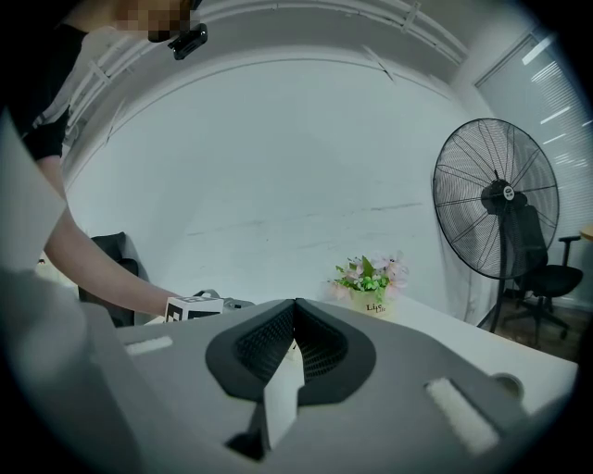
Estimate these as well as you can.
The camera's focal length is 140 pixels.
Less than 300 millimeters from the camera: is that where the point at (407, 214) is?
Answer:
Nope.
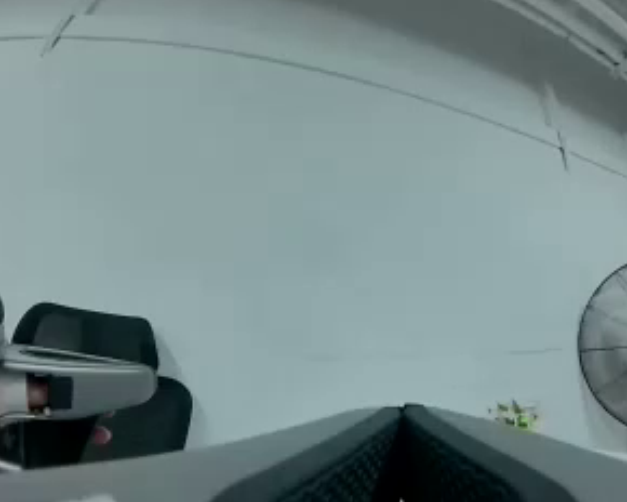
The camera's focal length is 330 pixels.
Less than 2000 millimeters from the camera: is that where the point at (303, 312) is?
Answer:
Yep.
